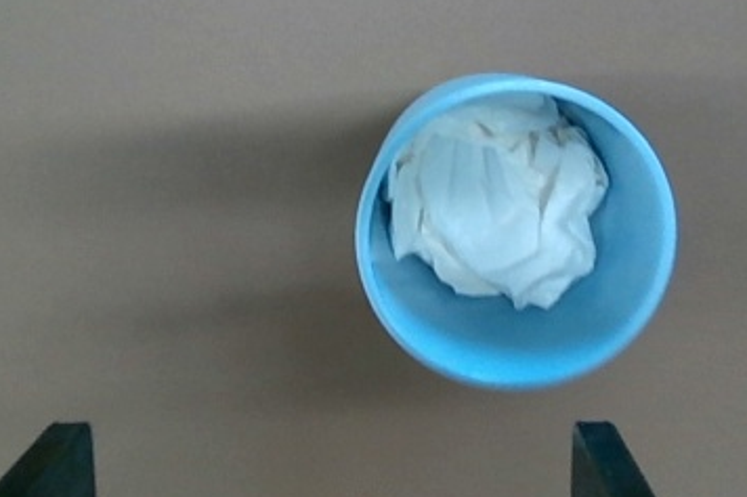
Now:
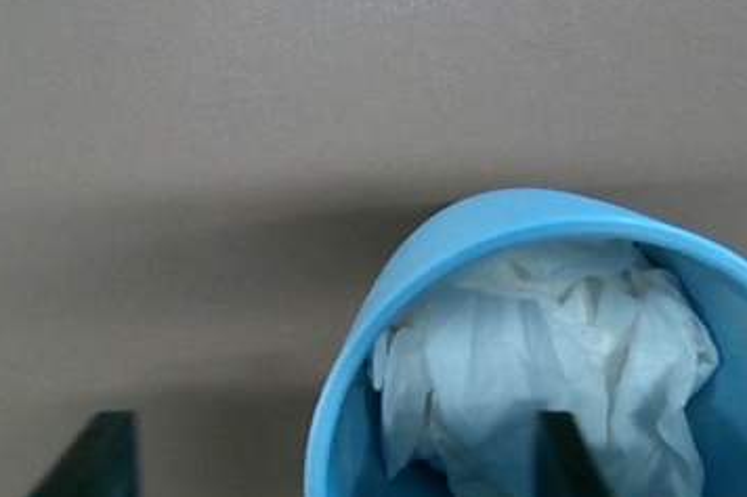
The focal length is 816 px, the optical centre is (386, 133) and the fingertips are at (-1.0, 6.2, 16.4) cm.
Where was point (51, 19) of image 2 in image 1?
out of view
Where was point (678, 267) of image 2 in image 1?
[586, 124]
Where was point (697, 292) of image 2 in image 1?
[598, 141]
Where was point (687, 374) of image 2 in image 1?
[588, 193]
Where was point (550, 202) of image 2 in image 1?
[504, 78]
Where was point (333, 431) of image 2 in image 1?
[369, 223]
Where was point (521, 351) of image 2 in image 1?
[483, 178]
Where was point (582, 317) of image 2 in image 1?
[525, 161]
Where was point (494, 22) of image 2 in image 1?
out of view
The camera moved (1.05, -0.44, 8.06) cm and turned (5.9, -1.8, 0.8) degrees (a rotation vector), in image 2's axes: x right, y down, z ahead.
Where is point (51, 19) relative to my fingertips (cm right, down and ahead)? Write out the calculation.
Same point in image 1: out of view, so can't triangulate
Depth ~ 21.2 cm
Right of the camera = (x - centre x) * depth / focal length = (51 - 386) * 21.2 / 816 = -8.7 cm
Down from the camera = (y - centre y) * depth / focal length = (19 - 133) * 21.2 / 816 = -3.0 cm
From the fingertips = (right, down, depth) - fingertips = (-8.7, -3.0, 21.2) - (-1.0, 6.2, 16.4) = (-7.7, -9.2, 4.8) cm
Between the fingers? no
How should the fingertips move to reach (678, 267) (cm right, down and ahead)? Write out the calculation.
Same point in image 1: (586, 124)
Lens distortion: small
With the camera's turn undone = (586, 124) rotated by (-5.9, 1.8, -0.8) degrees = (615, 206)
Disparity in x = 615 - 678 = -63 px
Pixels from centre = 615 - 386 = 229 px
Depth = (focal length * move right - pixels from centre * move ahead) / disparity = (816 * 1.05 - 229 * 8.06) / (-63) = (856.8 - 1845.74) / (-63) = -988.94 / (-63) = 15.7 cm
Right of the camera = (x - centre x) * depth / focal length = (678 - 386) * 15.7 / 816 = 5.6 cm
Down from the camera = (y - centre y) * depth / focal length = (267 - 133) * 15.7 / 816 = 2.6 cm
From the fingertips = (right, down, depth) - fingertips = (5.6, 2.6, 15.7) - (-1.0, 6.2, 16.4) = (6.6, -3.6, -0.7) cm
Between the fingers? no
